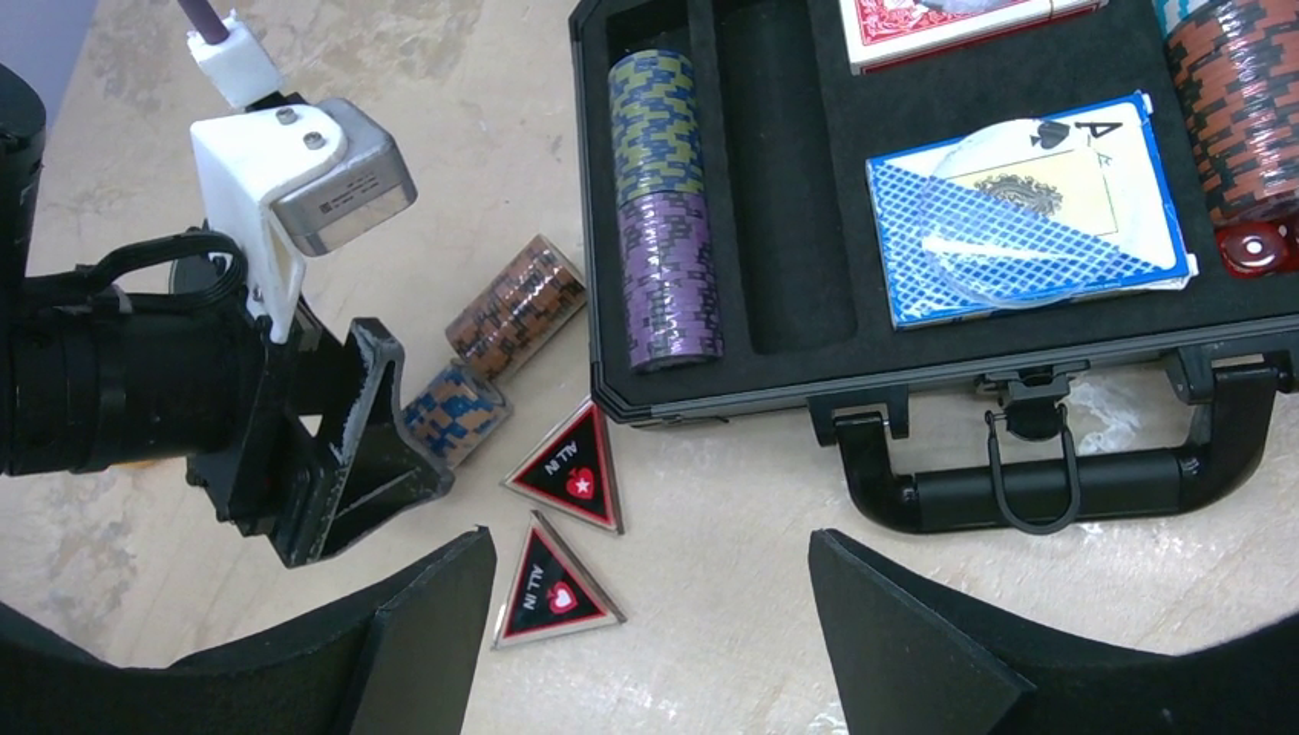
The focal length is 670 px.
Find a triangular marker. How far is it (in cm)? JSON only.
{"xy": [556, 604], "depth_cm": 31.8}
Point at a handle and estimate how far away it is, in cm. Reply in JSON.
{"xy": [1148, 483], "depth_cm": 23.5}
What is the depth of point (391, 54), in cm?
42.6
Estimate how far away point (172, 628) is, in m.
0.406
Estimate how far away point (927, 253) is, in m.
0.233
